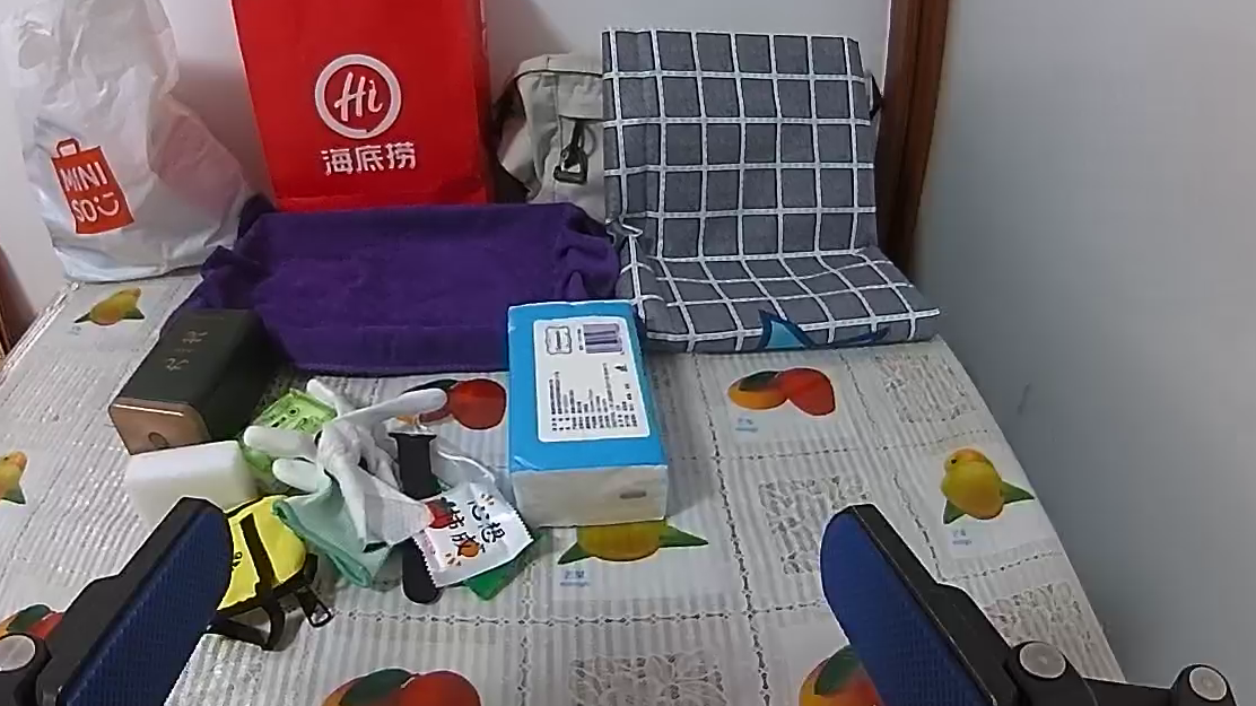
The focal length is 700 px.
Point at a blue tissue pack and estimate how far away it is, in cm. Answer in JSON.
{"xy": [585, 437], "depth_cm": 39.4}
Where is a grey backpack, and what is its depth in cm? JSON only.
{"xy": [548, 111], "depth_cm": 66.4}
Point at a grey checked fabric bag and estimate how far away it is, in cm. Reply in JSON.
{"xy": [742, 198], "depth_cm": 62.1}
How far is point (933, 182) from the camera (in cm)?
72.6
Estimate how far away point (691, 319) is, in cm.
53.6
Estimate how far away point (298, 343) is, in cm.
52.5
